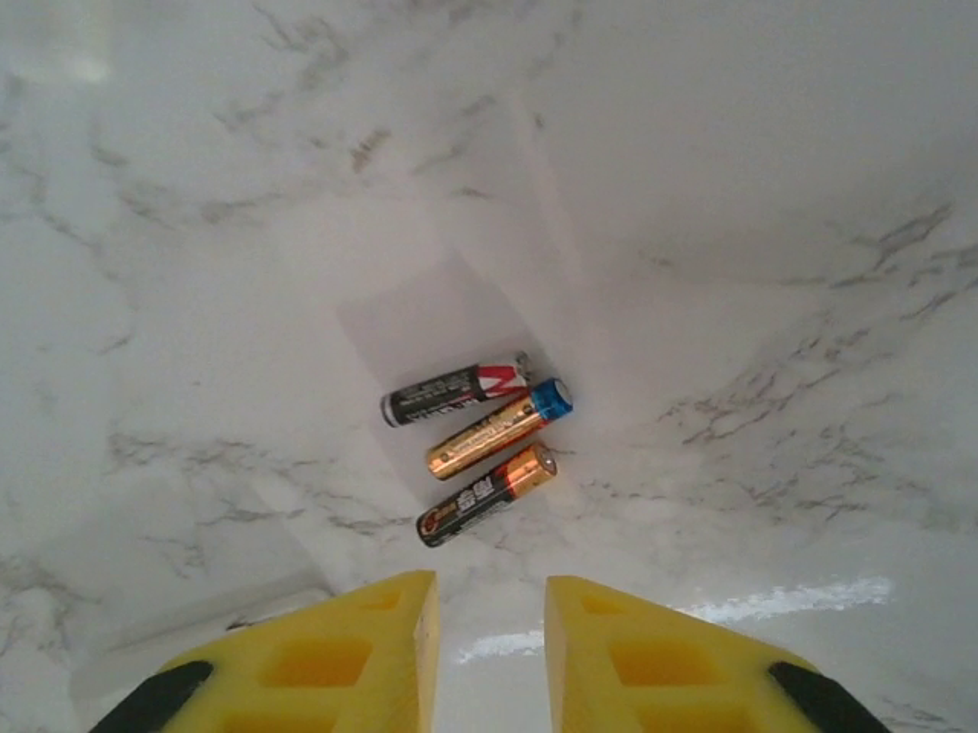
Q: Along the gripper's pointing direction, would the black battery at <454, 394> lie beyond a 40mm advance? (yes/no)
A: Yes.
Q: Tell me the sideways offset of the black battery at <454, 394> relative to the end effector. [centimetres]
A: 1.0 to the left
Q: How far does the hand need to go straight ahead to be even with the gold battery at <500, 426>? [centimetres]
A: 6.3
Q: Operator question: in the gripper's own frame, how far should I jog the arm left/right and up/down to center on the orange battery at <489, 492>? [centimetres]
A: 0.1 to the left / 2.2 down
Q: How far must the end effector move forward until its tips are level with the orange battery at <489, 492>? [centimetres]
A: 5.9
